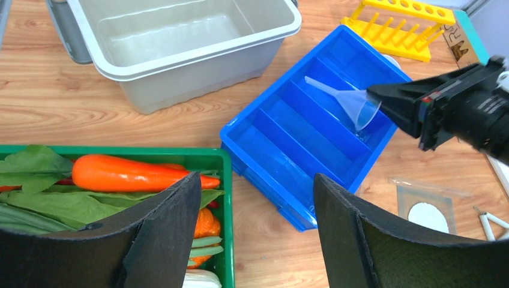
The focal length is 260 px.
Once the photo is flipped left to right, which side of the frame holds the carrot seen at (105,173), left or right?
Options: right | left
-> right
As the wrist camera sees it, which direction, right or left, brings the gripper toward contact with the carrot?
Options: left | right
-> left
